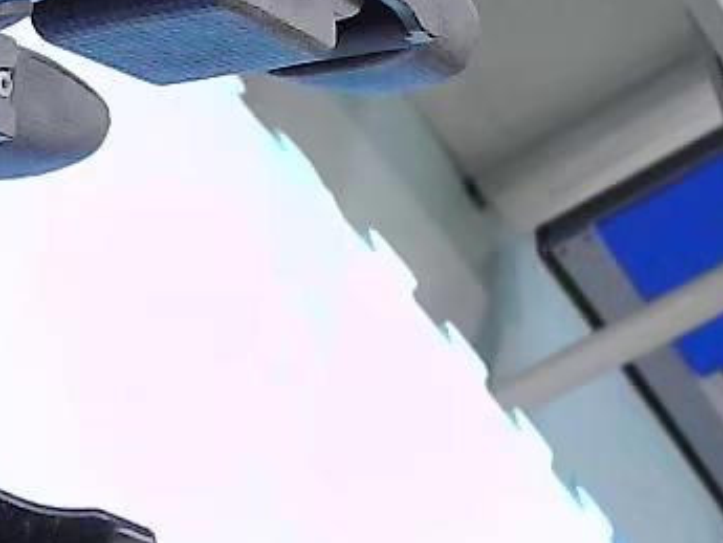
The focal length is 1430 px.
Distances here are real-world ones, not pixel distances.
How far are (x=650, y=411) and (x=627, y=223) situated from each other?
484mm

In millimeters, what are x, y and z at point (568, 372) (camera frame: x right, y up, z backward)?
(286, -135, -1939)

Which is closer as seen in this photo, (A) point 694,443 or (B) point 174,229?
(B) point 174,229

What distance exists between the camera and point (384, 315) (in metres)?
0.589

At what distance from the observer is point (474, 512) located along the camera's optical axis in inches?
22.75

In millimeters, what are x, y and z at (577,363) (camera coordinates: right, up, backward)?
(297, -123, -1933)

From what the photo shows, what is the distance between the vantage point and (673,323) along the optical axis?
1883 mm

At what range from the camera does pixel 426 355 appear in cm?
60.7

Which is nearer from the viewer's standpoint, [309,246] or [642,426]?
[309,246]

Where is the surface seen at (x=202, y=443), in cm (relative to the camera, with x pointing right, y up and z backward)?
(-4.9, -5.3, -43.6)

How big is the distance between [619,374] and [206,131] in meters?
2.419

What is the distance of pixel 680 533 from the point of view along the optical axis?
273.7 centimetres

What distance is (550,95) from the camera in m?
2.533

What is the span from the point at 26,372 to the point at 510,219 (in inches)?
91.61

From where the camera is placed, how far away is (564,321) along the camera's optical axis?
106.61 inches

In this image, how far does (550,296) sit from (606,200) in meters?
0.225

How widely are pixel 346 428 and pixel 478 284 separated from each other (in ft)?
6.261

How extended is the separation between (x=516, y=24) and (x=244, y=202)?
1995 millimetres

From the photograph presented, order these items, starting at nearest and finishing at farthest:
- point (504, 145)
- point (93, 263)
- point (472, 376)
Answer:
point (93, 263), point (472, 376), point (504, 145)

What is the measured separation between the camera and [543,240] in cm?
271.8

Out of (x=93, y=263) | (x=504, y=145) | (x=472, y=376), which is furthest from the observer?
(x=504, y=145)

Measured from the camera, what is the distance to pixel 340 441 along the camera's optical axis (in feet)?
1.679
